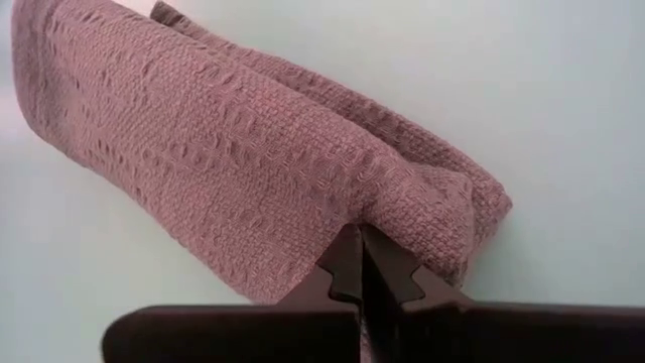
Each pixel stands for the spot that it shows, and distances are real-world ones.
Between the point at column 462, row 29 and the point at column 240, row 140, the distance is 4.5 inches.
As the crow flies, the point at column 620, row 25 to the point at column 429, row 275 is 5.4 inches.
The depth of the point at column 429, row 275 is 2.7 inches.
The depth of the point at column 240, row 140 is 4.6 inches.
Relative to the camera, the point at column 50, row 200 sits at a depth of 9.0 inches.
From where the picture was taken, the point at column 203, row 21 is about 8.5 inches away.
From the lens, the point at column 496, row 195 is about 4.5 inches away.
